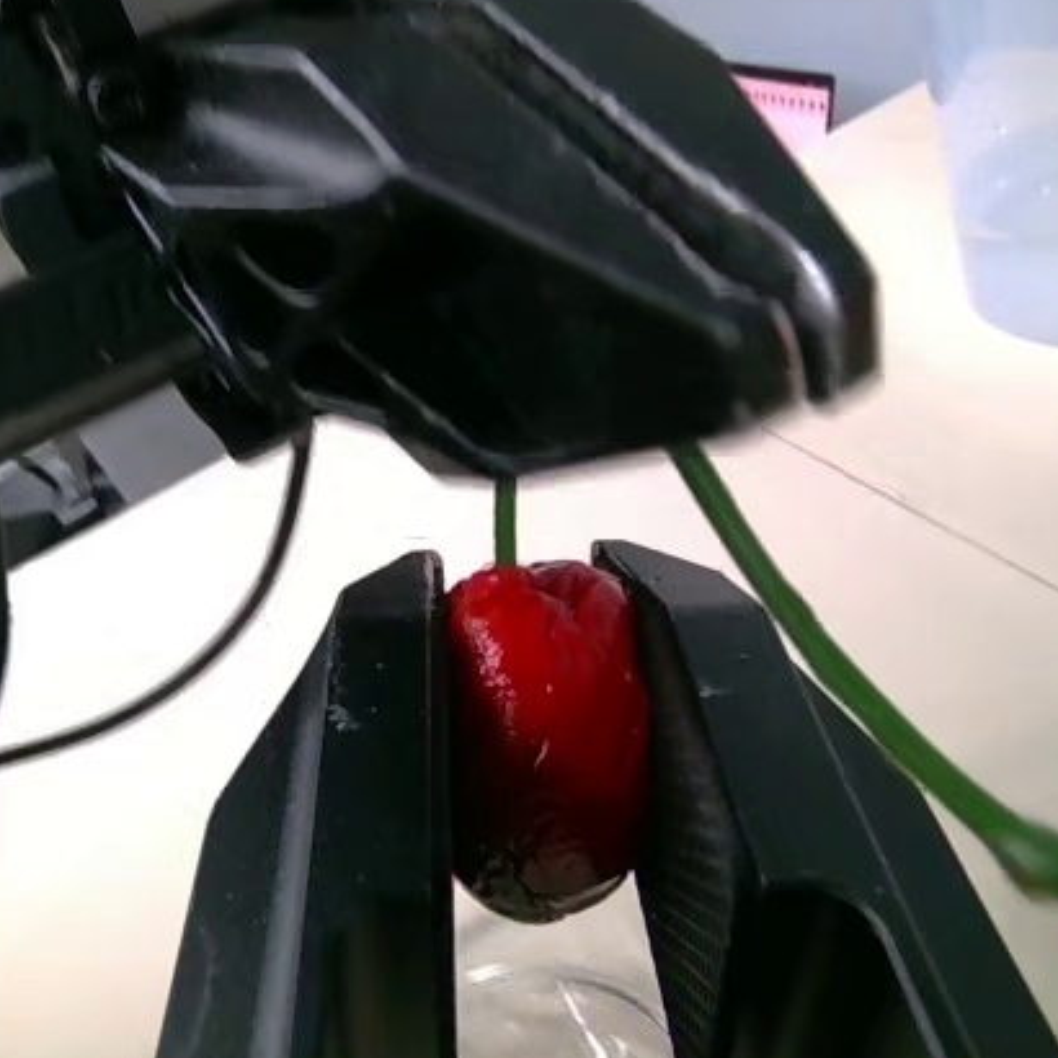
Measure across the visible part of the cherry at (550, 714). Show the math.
Physical size ≈ 2.7 cm
Edge pixels: (546, 564), (557, 917)
Size in pixels = √((557 - 546)² + (917 - 564)²) = 353 px
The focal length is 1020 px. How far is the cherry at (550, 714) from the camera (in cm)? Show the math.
Distance from the camera = focal length · physical size / size in pixels = 1020 · 2.7 / 353 = 7.8 cm
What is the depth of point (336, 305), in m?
0.08
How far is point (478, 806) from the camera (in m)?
0.07
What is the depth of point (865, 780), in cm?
6.3
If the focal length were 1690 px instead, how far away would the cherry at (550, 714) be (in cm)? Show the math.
Distance from the camera = focal length · physical size / size in pixels = 1690 · 2.7 / 353 = 12.9 cm
